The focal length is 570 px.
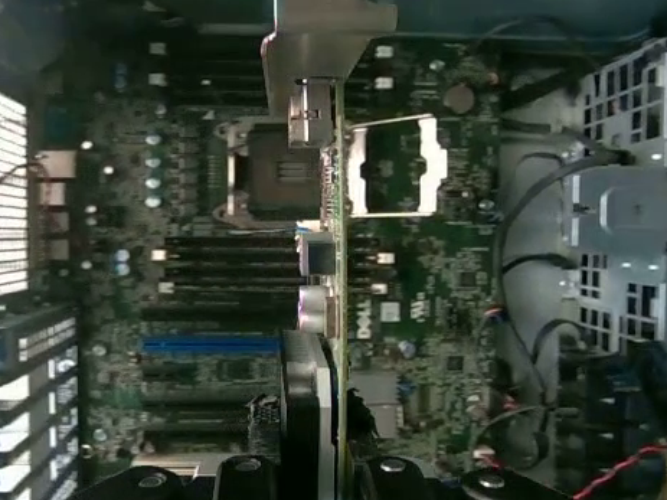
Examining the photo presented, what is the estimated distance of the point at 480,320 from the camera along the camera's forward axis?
40.2 centimetres

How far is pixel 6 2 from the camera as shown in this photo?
0.806 ft

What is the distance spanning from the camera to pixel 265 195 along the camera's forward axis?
1.248 feet

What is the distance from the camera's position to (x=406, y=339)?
39.6 centimetres

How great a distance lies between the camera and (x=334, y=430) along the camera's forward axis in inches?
5.19

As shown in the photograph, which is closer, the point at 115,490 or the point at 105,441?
the point at 115,490

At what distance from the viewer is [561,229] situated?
0.424m

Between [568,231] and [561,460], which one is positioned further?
[561,460]

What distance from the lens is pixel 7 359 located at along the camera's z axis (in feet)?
0.864

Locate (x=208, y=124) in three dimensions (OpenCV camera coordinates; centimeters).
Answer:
(-8.5, -8.4, 37.7)

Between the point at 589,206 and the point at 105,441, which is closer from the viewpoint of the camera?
the point at 589,206

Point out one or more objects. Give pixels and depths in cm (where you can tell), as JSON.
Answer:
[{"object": "gpu", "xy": [313, 407], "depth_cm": 12.9}, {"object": "end bracket", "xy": [321, 30]}, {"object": "loose cables", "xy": [530, 260]}, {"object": "motherboard", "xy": [170, 188], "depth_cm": 37.4}, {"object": "CPU socket", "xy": [257, 167], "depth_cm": 37.9}]

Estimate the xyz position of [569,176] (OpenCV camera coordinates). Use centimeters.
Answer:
(13.2, -4.1, 33.1)

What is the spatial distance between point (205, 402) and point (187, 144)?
174 millimetres

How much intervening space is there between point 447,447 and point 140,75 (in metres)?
0.330

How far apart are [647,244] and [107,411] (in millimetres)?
351

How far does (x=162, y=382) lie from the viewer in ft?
1.236

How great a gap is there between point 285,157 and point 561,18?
0.625 feet
